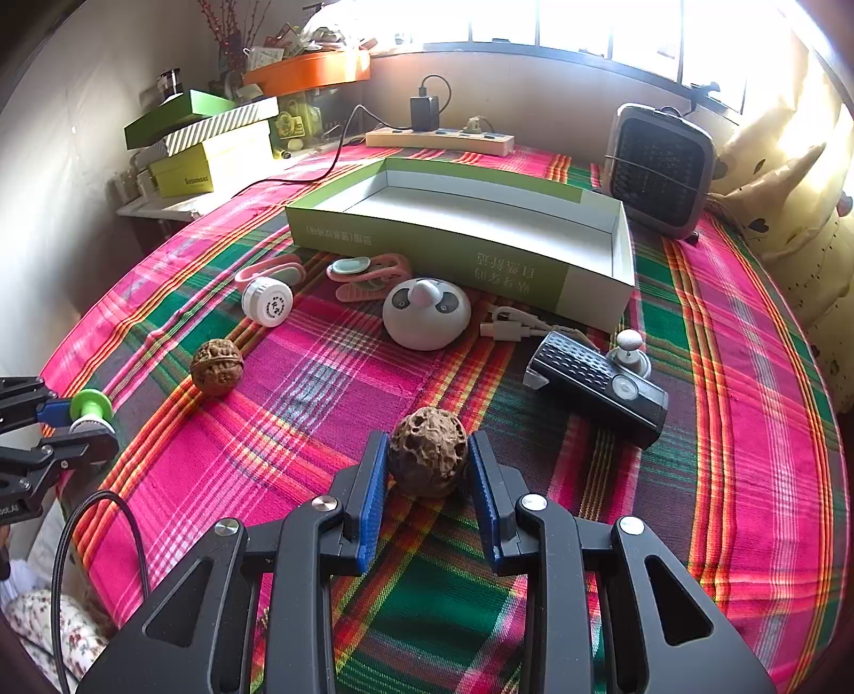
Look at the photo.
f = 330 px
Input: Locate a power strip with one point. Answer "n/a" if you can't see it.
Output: (x=441, y=139)
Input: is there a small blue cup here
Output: no
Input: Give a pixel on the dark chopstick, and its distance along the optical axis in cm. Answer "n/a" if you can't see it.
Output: n/a
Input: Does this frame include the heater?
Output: yes
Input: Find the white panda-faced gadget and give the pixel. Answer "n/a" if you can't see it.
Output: (x=427, y=315)
